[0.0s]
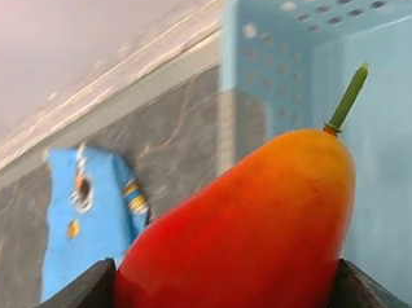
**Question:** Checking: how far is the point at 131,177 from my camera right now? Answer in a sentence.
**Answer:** In this image, the depth of the point at 131,177 is roughly 47.2 cm.

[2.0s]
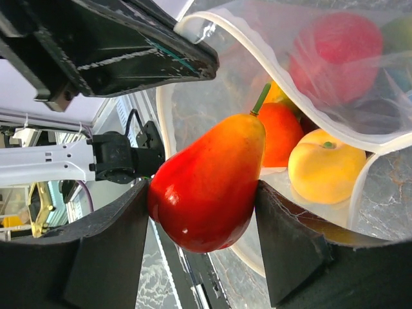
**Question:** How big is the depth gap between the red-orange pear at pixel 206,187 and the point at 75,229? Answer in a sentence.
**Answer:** Seen from the camera, the red-orange pear at pixel 206,187 lies further off than the point at 75,229 by about 3.8 cm.

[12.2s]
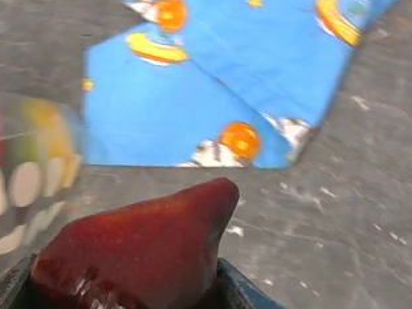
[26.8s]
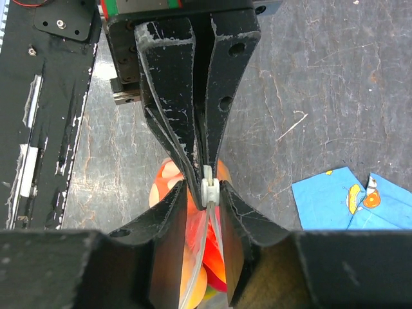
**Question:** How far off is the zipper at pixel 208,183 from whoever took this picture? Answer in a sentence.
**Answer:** Seen from the camera, the zipper at pixel 208,183 lies at a depth of 15.8 cm.

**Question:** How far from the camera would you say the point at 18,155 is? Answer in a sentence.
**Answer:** The estimated depth of the point at 18,155 from the camera is 34.0 cm.

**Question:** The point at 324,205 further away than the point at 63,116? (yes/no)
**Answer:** Yes

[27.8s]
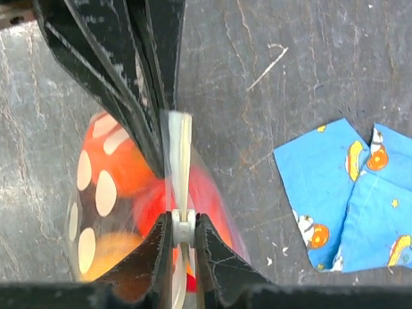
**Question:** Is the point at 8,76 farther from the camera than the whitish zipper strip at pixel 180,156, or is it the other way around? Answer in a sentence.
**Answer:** Depth comparison of the point at 8,76 and the whitish zipper strip at pixel 180,156: the farther is the point at 8,76.

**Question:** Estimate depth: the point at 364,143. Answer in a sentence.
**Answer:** The depth of the point at 364,143 is 44.5 cm.

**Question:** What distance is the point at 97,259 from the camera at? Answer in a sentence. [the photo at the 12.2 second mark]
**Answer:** The point at 97,259 appears at a camera distance of 11.5 cm.

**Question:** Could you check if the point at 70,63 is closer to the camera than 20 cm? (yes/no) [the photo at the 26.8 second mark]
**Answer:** No

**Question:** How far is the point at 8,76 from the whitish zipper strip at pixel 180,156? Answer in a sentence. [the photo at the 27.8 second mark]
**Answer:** The real-world distance between the point at 8,76 and the whitish zipper strip at pixel 180,156 is approximately 26.1 cm.

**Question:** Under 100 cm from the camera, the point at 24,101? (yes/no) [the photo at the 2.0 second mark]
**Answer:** Yes

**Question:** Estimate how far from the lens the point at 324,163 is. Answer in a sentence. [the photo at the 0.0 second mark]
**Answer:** The estimated depth of the point at 324,163 from the camera is 13.3 cm.

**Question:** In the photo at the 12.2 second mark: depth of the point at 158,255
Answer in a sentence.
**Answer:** Along the camera's viewing axis, the point at 158,255 is 11.8 cm out.

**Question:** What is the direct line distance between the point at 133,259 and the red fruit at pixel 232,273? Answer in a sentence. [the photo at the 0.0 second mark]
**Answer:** The segment joining the point at 133,259 and the red fruit at pixel 232,273 has a length of 2.6 cm.

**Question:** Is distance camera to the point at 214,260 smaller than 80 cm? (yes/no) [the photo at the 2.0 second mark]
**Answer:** Yes

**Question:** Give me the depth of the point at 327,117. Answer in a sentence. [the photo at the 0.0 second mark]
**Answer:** The estimated depth of the point at 327,117 from the camera is 34.4 cm.

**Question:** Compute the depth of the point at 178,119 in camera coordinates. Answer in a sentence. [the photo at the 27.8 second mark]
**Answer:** The point at 178,119 lies at roughly 13.9 cm from the camera.

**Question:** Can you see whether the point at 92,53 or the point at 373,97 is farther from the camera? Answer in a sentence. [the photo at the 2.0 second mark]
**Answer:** Looking at the point at 92,53 and the point at 373,97, the one further back is the point at 373,97.

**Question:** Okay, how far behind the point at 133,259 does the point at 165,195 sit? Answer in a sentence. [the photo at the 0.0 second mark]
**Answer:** The depth of the point at 165,195 exceeds that of the point at 133,259 by 32.1 cm.

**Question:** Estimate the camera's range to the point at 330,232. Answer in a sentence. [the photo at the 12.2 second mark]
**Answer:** The distance from the camera to the point at 330,232 comes out to 41.1 cm.

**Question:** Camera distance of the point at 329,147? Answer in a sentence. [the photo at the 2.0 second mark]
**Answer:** The z-distance from the camera to the point at 329,147 is 19.7 cm.

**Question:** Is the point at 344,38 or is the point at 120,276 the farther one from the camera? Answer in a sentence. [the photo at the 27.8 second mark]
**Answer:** Of the two, the point at 344,38 and the point at 120,276, the farther is the point at 344,38.

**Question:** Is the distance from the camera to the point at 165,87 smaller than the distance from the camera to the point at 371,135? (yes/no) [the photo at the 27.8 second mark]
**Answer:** Yes

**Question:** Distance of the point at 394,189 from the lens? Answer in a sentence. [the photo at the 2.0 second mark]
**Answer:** From where the picture was taken, the point at 394,189 is about 26.4 cm away.

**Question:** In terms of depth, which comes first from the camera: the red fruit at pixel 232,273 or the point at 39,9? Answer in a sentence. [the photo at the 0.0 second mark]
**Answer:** Of the point at 39,9 and the red fruit at pixel 232,273, the one nearer the lens is the red fruit at pixel 232,273.

